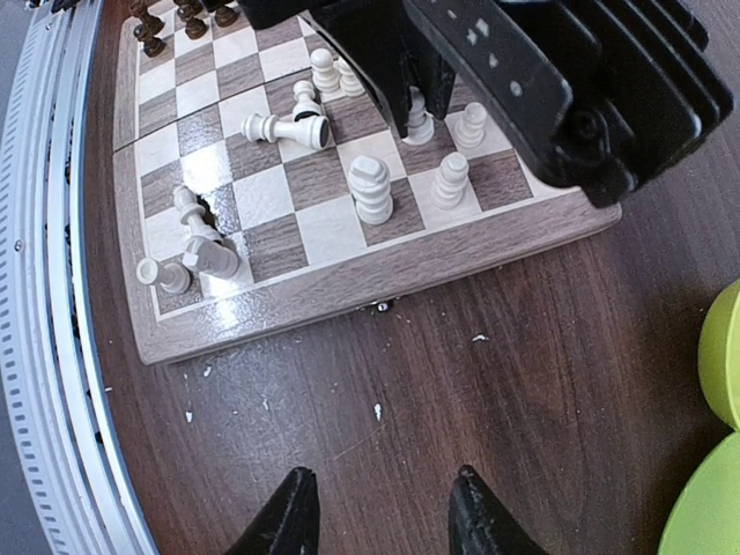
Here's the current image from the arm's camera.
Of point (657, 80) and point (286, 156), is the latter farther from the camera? yes
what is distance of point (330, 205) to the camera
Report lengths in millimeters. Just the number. 199
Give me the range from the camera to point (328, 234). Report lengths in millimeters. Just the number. 197
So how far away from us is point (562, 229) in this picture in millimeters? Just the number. 190
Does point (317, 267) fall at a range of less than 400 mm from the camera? yes
